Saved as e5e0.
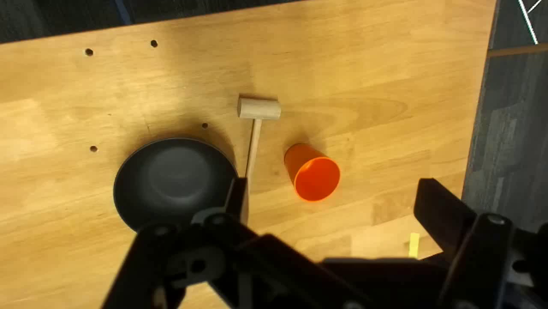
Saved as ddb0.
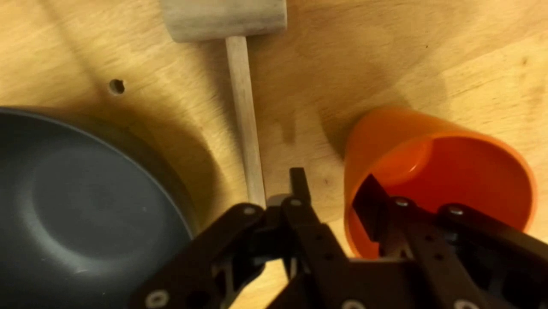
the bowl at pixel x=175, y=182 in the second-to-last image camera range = 0.508 m
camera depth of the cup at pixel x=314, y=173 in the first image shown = 0.548 m
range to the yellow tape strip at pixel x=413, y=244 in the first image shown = 0.740 m
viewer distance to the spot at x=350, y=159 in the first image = 0.592 m
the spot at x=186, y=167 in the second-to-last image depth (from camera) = 0.504 m
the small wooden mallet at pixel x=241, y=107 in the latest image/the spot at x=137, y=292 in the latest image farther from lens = The small wooden mallet at pixel x=241, y=107 in the latest image
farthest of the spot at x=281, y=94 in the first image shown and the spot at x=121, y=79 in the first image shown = The spot at x=281, y=94 in the first image shown
